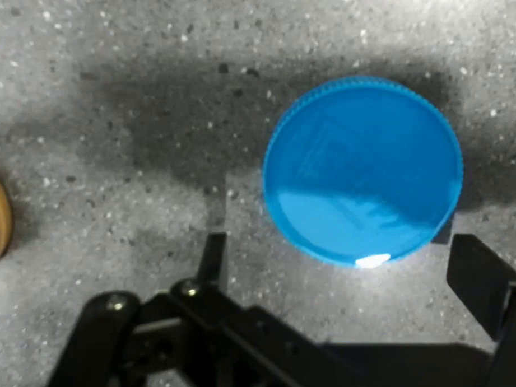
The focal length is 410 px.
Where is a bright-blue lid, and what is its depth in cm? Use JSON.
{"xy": [365, 161], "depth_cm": 13.4}
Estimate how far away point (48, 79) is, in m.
0.170
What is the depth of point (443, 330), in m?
0.190
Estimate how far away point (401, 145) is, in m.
0.131
